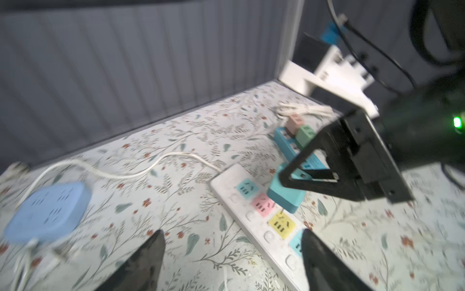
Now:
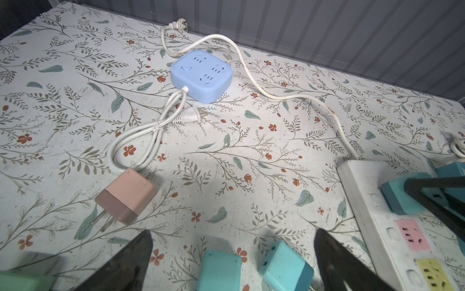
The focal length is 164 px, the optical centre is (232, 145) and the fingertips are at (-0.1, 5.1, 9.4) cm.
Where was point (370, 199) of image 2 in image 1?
[230, 201]
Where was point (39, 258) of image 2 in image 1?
out of view
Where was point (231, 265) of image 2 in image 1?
out of view
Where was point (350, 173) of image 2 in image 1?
[215, 191]
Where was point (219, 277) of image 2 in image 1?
out of view
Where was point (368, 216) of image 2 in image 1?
[235, 215]
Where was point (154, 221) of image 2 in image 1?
out of view
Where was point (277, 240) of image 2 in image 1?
out of view
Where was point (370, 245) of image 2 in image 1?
[248, 234]
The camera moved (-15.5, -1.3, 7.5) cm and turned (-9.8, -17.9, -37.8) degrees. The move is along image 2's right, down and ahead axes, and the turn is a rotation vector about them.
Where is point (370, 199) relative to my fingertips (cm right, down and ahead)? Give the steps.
In image 1: (230, 201)
Lens distortion: small
Without the rotation = (230, 201) rotated by (9.8, 17.9, 37.8) degrees = (253, 177)
Shift in x = 253 - 370 = -117 px
Pixels from centre = 253 - 232 = 21 px
Depth = (focal length × move right - pixels from centre × move ahead) / shift = (164 × (-15.5) - 21 × 7.5) / (-117) = (-2542 - 157.5) / (-117) = -2699.5 / (-117) = 23.1 cm
Right of the camera ≈ 19.5 cm
Down from the camera ≈ 7.2 cm
From the fingertips = (right, down, depth) - fingertips = (19.5, 7.2, 23.1) - (-0.1, 5.1, 9.4) = (19.6, 2.1, 13.7) cm
Would closing now pinch that exact spot? no
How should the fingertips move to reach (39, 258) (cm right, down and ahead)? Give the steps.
In image 1: out of view, so can't triangulate
Depth by eye ≈ 16.1 cm
Right of the camera ≈ -19.1 cm
Down from the camera ≈ 10.4 cm
From the fingertips = (right, down, depth) - fingertips = (-19.1, 10.4, 16.1) - (-0.1, 5.1, 9.4) = (-19.0, 5.3, 6.7) cm
Would closing now pinch that exact spot? no
